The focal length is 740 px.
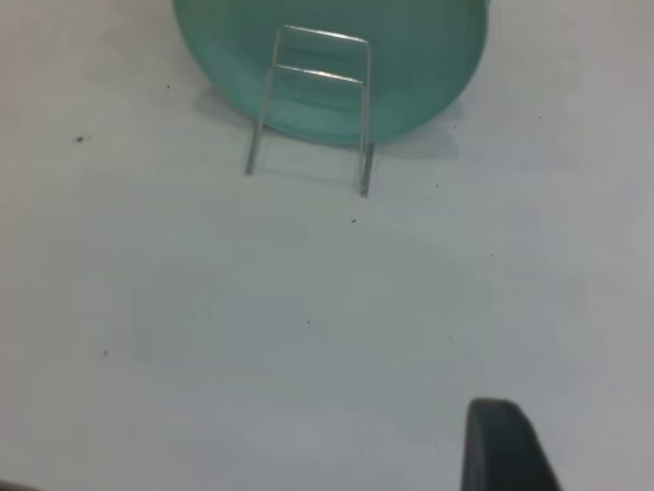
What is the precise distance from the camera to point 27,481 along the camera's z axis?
0.41m

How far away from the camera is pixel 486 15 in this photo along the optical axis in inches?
18.55

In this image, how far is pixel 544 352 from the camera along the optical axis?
1.580ft

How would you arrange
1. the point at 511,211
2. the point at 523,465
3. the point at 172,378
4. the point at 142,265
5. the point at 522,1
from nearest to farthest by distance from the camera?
the point at 523,465, the point at 172,378, the point at 142,265, the point at 511,211, the point at 522,1

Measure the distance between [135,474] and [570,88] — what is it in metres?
0.44

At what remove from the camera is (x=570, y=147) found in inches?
22.82

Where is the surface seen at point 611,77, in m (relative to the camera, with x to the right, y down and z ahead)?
(0.231, -0.136, 0.624)

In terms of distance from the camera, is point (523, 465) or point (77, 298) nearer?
point (523, 465)

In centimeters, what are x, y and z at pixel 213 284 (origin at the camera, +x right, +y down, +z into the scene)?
(-7.5, 2.6, 48.8)

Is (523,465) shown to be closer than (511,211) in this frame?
Yes

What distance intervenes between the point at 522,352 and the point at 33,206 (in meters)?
0.34

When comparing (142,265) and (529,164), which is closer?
(142,265)

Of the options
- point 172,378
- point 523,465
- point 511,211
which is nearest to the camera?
point 523,465

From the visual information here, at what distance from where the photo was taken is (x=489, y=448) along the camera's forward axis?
0.349 ft

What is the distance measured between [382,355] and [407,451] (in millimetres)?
62

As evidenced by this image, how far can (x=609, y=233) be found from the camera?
1.765ft

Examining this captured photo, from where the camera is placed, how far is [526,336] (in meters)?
0.49

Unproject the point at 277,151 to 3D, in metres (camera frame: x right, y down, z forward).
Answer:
(-0.037, -0.070, 0.555)

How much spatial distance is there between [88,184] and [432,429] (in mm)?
288

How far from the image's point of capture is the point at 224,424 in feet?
1.43

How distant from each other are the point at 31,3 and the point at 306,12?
0.25 meters

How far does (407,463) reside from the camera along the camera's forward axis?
0.43 meters

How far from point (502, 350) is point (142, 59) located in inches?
13.98
